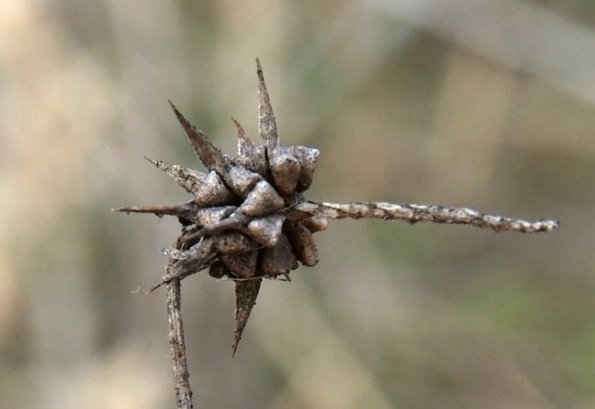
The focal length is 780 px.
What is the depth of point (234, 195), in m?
0.043
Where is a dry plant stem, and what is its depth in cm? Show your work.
Location: (423, 215)
Edges: (294, 206), (557, 226)
Size in the image = sqrt((557 - 294)^2 + (226 - 206)^2) = 264 px
Real size ≈ 1.4 cm
Distance = focal length * real size / size in the image = 780 * 1.4 / 264 = 4.1 cm
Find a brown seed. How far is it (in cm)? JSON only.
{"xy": [284, 171], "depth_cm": 4.3}
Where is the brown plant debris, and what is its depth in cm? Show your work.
Location: (270, 211)
Edges: (121, 208), (555, 223)
Size in the image = sqrt((555 - 121)^2 + (223 - 208)^2) = 434 px
Real size ≈ 2.4 cm
Distance = focal length * real size / size in the image = 780 * 2.4 / 434 = 4.3 cm
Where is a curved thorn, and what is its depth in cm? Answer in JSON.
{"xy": [265, 113], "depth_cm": 4.3}
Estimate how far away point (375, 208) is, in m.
0.043
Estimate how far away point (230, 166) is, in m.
0.043
